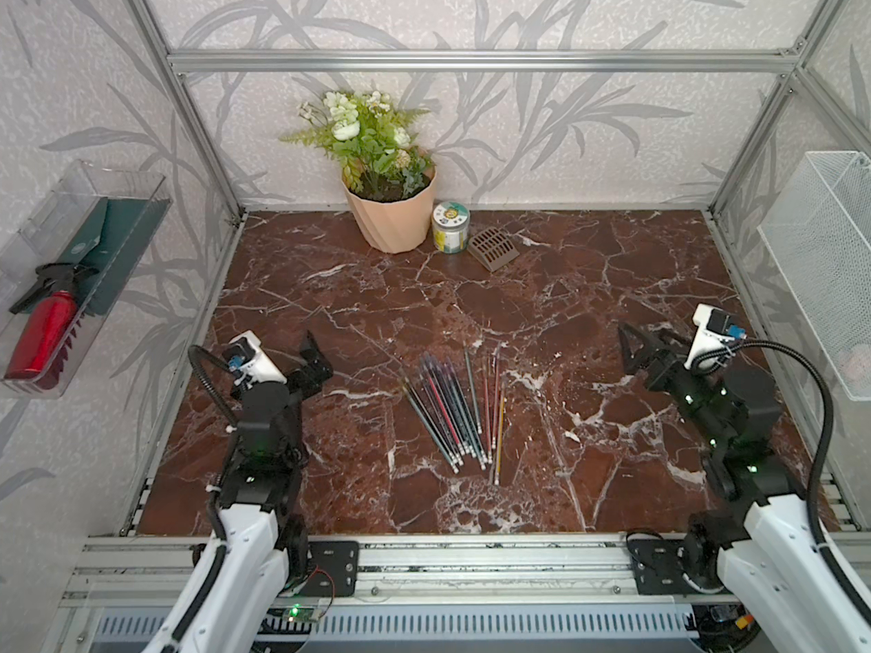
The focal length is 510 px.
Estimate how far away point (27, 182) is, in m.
0.68
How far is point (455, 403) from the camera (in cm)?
91.4
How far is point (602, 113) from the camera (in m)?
1.08
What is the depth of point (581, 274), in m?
1.11
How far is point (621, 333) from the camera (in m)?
0.75
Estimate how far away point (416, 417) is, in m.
0.90
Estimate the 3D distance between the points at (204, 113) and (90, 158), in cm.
30.0
